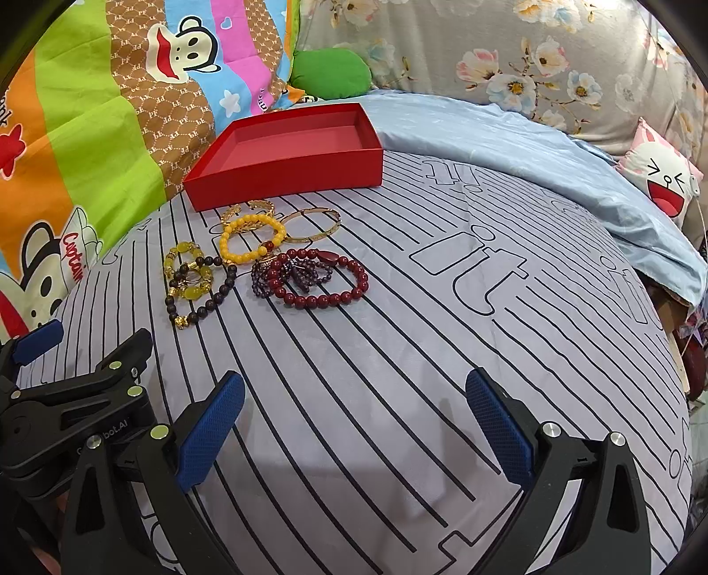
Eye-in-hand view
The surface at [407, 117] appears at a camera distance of 532mm.
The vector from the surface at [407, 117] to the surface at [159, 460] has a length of 690mm.
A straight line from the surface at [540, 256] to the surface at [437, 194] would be 144mm long.
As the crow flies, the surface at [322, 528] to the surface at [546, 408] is 136mm.
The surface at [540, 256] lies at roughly 221mm from the camera.
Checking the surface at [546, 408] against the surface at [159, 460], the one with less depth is the surface at [159, 460].
